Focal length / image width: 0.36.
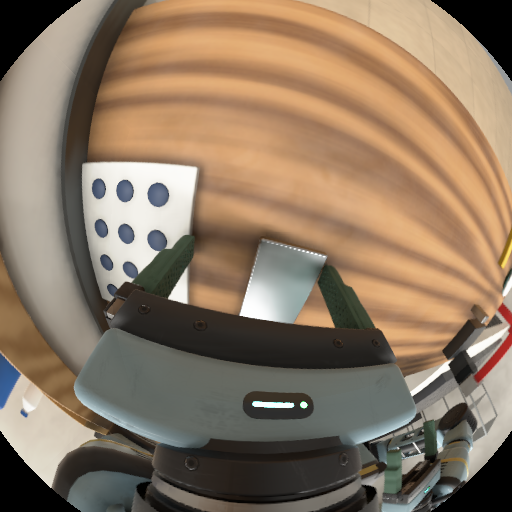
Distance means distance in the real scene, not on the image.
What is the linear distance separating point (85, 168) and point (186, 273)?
149mm

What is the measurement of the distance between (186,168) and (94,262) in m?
0.159

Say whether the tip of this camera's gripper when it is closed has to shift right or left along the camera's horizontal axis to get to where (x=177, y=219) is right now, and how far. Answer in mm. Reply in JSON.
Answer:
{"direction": "left", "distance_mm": 65}

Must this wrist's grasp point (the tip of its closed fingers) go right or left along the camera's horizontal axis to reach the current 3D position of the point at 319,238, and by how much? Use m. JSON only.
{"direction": "right", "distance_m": 0.050}

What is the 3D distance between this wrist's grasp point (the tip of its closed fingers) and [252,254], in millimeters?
10

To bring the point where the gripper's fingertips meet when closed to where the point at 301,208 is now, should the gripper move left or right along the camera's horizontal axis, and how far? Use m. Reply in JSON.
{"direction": "right", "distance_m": 0.032}

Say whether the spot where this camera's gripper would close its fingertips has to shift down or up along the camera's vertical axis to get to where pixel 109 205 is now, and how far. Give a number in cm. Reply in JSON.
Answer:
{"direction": "up", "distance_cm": 5.0}

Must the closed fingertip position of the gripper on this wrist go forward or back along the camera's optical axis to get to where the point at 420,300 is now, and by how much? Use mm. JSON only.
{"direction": "forward", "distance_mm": 35}

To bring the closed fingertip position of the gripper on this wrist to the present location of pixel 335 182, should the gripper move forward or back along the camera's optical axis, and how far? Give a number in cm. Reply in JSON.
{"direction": "back", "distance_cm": 2.4}

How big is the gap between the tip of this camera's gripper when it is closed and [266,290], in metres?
0.031

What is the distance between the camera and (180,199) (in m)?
0.129

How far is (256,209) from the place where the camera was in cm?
14.1

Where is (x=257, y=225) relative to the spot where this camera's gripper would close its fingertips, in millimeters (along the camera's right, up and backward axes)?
(-2, 28, 6)

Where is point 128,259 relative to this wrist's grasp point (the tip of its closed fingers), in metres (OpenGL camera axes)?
(-0.130, 0.001, -0.003)

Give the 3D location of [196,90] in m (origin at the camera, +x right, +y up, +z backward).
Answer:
(-0.045, 0.124, -0.096)

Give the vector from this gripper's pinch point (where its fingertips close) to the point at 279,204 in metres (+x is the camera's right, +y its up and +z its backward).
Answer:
(0.015, 0.043, 0.014)

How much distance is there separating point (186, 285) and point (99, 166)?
0.468ft

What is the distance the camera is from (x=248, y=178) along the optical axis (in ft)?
0.426

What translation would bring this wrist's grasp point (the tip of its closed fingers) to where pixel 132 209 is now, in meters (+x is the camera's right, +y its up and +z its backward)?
(-0.109, 0.044, 0.020)

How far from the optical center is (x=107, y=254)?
15.3cm
